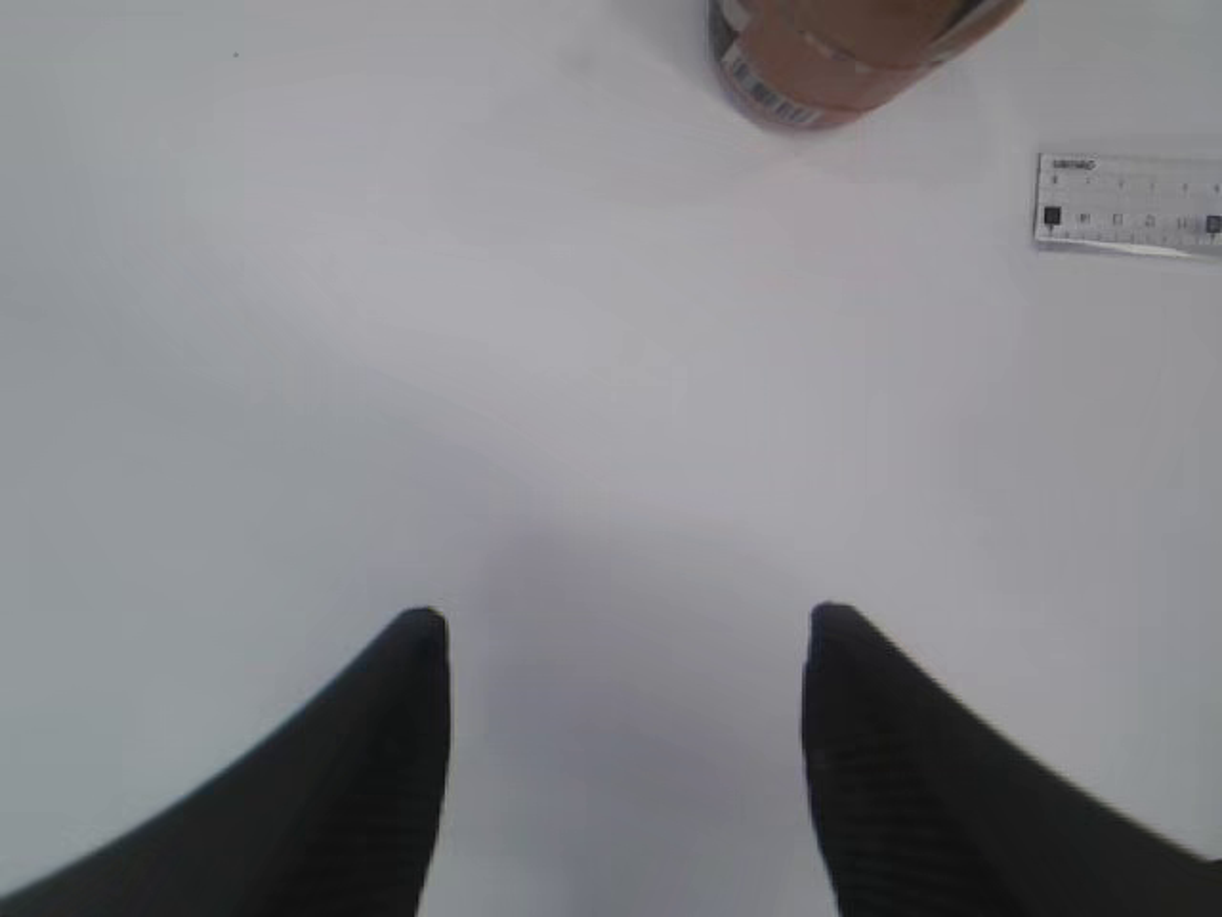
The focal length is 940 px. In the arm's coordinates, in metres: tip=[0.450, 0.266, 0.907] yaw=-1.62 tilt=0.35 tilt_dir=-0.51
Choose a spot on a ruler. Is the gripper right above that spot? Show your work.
Ruler: at (1127, 205)
Spot straight below the gripper: (539, 517)
Gap right in the picture ≈ 0.172 m
Gap up in the picture ≈ 0.090 m
Picture right, in the arm's axes = (cos(yaw), sin(yaw)) = (cos(-1.62), sin(-1.62)) = (-0.049, -0.999)
Picture up, in the arm's axes = (-sin(yaw), cos(yaw)) = (0.999, -0.049)
Move = gap right × picture right + gap up × picture up = 0.172 × (-0.049, -0.999) + 0.090 × (0.999, -0.049) = (0.081, -0.176) m
Goal = tip + move = (0.450, 0.266) + (0.081, -0.176) = (0.531, 0.090) m
Distance to move = √(0.081² + (-0.176)²) = 0.194 m
Lined up (within 0.02 m)? 0.194 ≥ 0.02, so no
